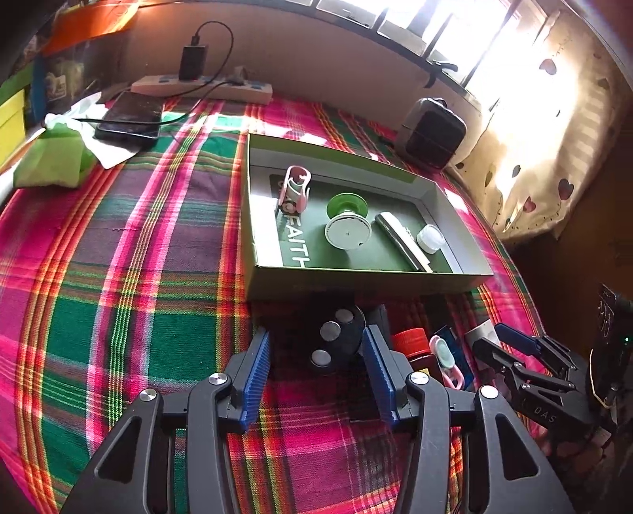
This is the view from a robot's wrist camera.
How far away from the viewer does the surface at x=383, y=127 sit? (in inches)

Around 19.8 inches.

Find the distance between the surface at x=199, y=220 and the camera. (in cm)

Depth: 15.9 centimetres.

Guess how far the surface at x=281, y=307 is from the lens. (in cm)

Maybe 14.4 centimetres.

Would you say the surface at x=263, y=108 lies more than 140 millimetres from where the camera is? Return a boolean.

True

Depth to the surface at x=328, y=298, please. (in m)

0.144 metres from the camera.

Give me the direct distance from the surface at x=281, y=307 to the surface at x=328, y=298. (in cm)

Around 2.9 centimetres, point to point.

